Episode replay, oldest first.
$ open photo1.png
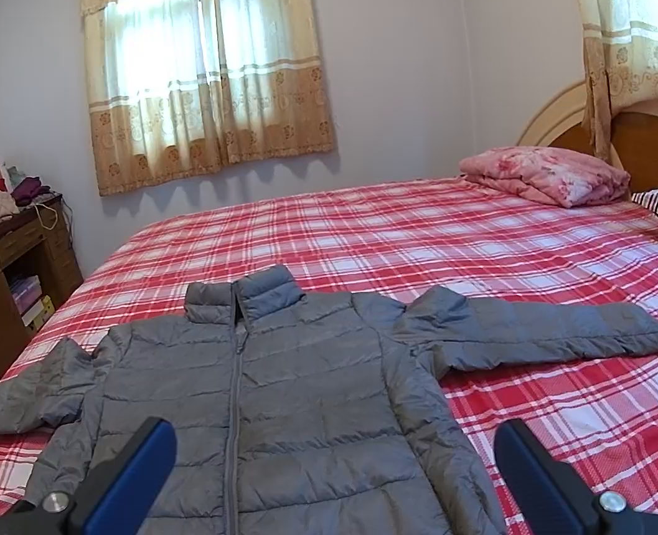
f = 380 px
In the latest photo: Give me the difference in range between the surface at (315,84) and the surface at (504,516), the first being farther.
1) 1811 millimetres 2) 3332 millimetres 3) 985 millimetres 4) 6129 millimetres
1
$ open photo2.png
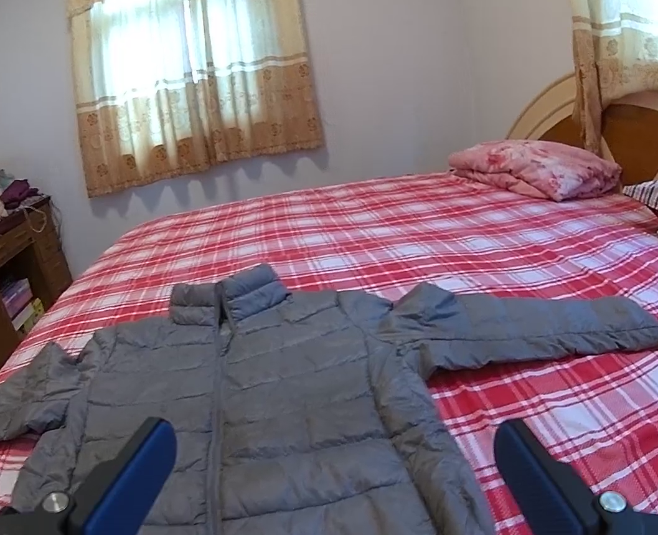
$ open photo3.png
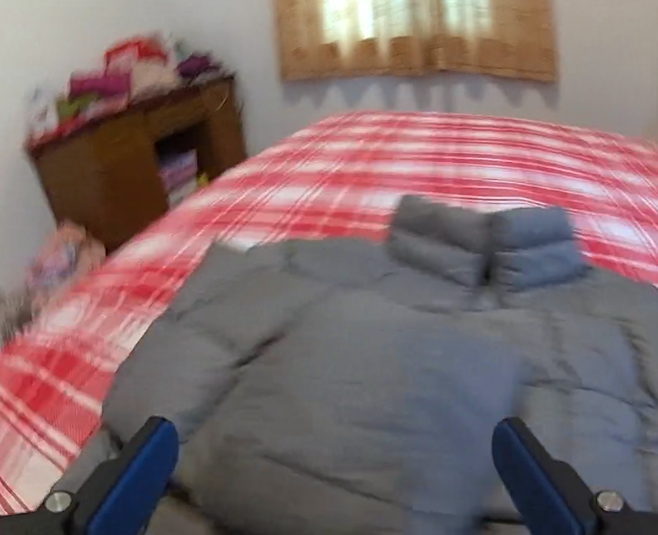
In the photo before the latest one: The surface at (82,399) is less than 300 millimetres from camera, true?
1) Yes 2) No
2
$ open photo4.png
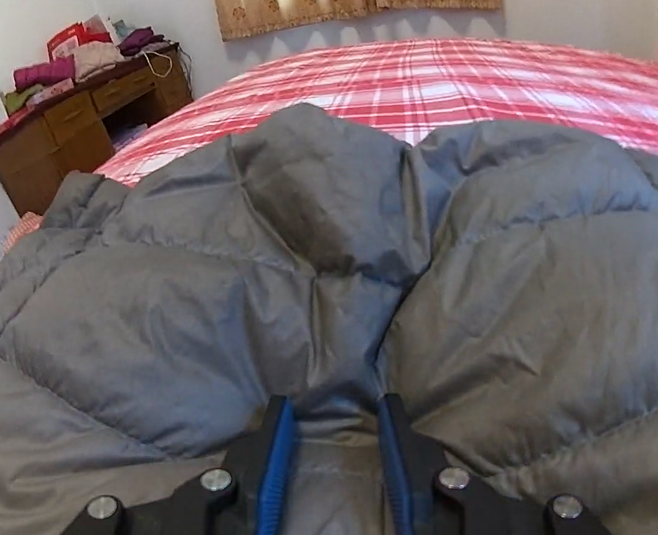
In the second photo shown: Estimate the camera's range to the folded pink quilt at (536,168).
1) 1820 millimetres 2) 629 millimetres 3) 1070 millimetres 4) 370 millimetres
3
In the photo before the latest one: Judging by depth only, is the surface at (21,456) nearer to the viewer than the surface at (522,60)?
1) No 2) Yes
2
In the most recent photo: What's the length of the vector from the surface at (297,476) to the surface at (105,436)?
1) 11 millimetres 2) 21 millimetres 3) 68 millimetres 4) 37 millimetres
3
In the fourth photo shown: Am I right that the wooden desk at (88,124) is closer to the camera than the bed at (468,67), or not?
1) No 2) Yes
1
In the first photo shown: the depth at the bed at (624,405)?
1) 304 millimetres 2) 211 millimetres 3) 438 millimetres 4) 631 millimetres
1
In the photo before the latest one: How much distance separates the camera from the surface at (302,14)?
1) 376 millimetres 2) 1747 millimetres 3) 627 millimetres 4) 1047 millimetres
2
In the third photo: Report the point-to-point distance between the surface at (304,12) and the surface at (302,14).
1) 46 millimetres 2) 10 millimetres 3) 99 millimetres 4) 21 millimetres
2
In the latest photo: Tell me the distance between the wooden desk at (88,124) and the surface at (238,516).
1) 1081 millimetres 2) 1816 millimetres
2
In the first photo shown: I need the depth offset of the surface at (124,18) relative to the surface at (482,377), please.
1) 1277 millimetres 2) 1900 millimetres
1
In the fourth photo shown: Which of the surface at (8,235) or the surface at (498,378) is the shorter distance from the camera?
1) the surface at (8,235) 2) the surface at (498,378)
2
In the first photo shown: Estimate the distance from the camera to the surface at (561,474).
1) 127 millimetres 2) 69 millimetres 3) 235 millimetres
2
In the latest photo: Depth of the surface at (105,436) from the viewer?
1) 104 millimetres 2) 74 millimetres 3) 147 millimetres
1
